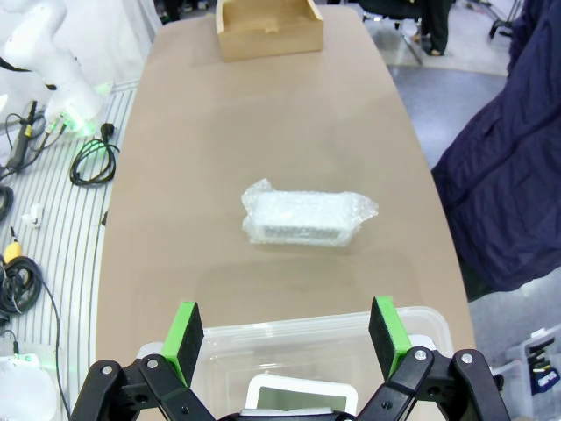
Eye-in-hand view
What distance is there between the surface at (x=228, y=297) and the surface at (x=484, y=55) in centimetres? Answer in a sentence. The 3D distance between the surface at (x=228, y=297) and the surface at (x=484, y=55) comes to 295.6cm.
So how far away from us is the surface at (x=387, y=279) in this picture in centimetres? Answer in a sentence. Along the camera's viewing axis, the surface at (x=387, y=279) is 46.0cm out.
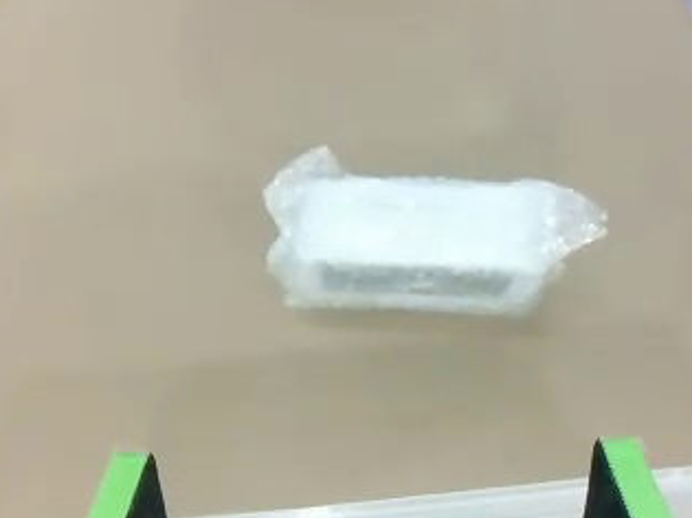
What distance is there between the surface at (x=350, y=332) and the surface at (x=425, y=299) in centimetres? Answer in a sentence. The 3D distance between the surface at (x=350, y=332) and the surface at (x=425, y=299) comes to 5.2cm.
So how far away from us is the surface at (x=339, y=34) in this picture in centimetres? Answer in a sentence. Along the camera's viewing axis, the surface at (x=339, y=34) is 58.7cm out.
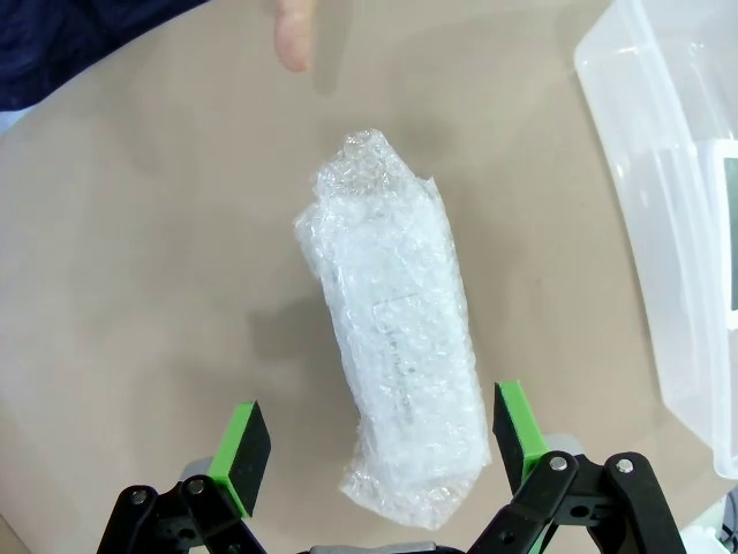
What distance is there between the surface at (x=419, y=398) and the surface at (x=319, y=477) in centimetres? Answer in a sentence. The 3D distance between the surface at (x=419, y=398) and the surface at (x=319, y=477) comes to 13.1cm.
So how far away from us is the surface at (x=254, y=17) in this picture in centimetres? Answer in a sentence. Along the camera's viewing axis, the surface at (x=254, y=17) is 22.1cm out.
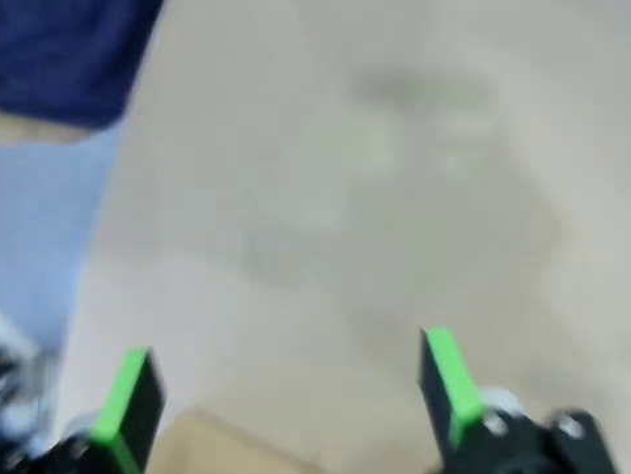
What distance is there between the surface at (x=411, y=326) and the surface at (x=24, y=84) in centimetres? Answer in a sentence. The 3D distance between the surface at (x=411, y=326) and the surface at (x=24, y=84) comes to 38.3cm.
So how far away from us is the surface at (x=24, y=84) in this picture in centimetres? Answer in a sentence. Along the camera's viewing axis, the surface at (x=24, y=84) is 35.9cm out.
